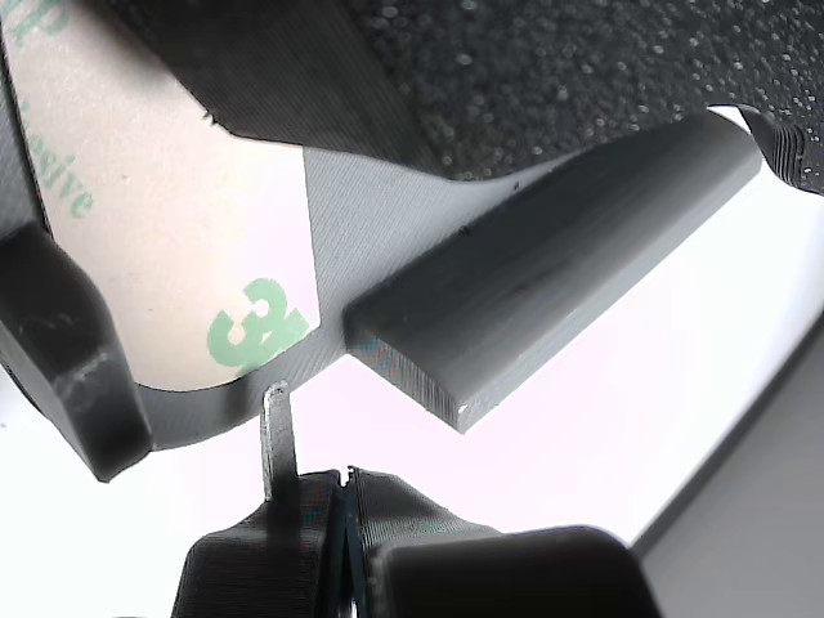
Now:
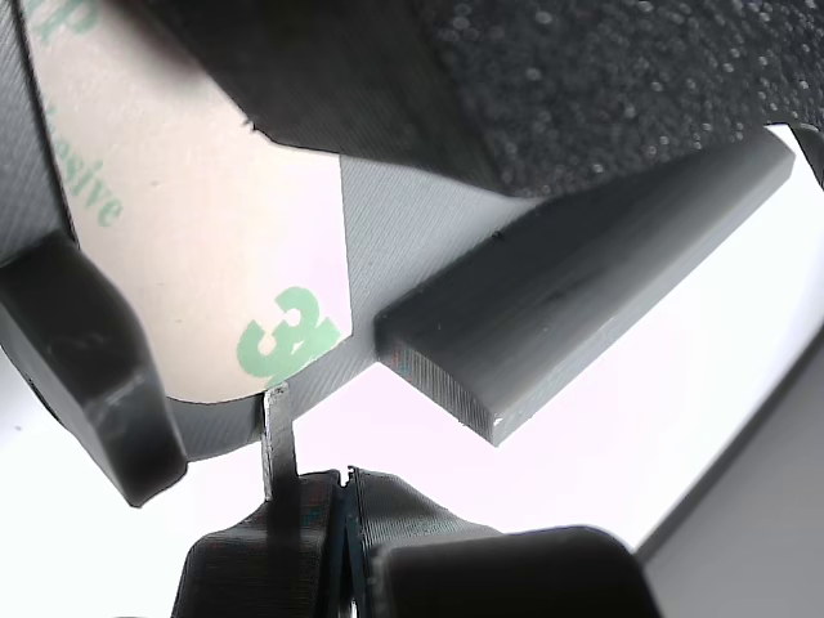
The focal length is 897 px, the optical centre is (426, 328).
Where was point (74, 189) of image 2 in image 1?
[47, 182]
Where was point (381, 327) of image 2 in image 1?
[349, 319]
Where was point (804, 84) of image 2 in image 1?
[738, 65]
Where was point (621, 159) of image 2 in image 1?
[559, 140]
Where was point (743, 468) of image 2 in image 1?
[733, 470]
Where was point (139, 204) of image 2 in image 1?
[110, 196]
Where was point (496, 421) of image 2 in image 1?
[461, 408]
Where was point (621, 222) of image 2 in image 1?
[587, 215]
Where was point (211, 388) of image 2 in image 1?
[183, 376]
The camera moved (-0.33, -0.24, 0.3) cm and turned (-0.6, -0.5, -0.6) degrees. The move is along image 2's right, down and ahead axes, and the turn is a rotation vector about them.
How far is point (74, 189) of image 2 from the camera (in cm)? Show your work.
Same point in image 1: (47, 182)
Lens distortion: too large to triangulate
Estimated depth: about 6.9 cm
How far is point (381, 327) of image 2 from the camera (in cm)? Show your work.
Same point in image 1: (349, 319)
Lens distortion: small
With the camera's turn undone = (349, 319) rotated by (0.6, 0.5, 0.6) degrees = (357, 309)
Disparity in x = 357 - 381 = -24 px
Pixels from centre = 357 - 426 = -69 px
Depth = (focal length * move right - pixels from centre * move ahead) / disparity = (897 * (-0.33) - (-69) * 0.3) / (-24) = (-296.01 - (-20.7)) / (-24) = -275.31 / (-24) = 11.5 cm
